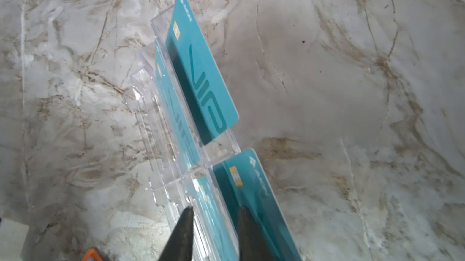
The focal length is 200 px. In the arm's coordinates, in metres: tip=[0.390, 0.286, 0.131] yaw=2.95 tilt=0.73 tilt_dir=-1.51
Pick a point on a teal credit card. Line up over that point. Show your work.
Teal credit card: at (209, 100)
Where the gripper would land: (225, 204)
Offset right in the picture ~ -0.006 m
Offset up in the picture ~ 0.057 m
Picture right, in the arm's axes = (cos(yaw), sin(yaw)) = (cos(2.95), sin(2.95)) = (-0.982, 0.190)
Picture up, in the arm's axes = (-sin(yaw), cos(yaw)) = (-0.190, -0.982)
Move = offset right * picture right + offset up * picture up = -0.006 * (-0.982, 0.190) + 0.057 * (-0.190, -0.982) = (-0.005, -0.057) m
Goal = tip + move = (0.390, 0.286) + (-0.005, -0.057) = (0.385, 0.229) m
Distance to move = sqrt((-0.005)**2 + (-0.057)**2) = 0.057 m
Lined up already (within 0.02 m)? 0.057 >= 0.02, so no
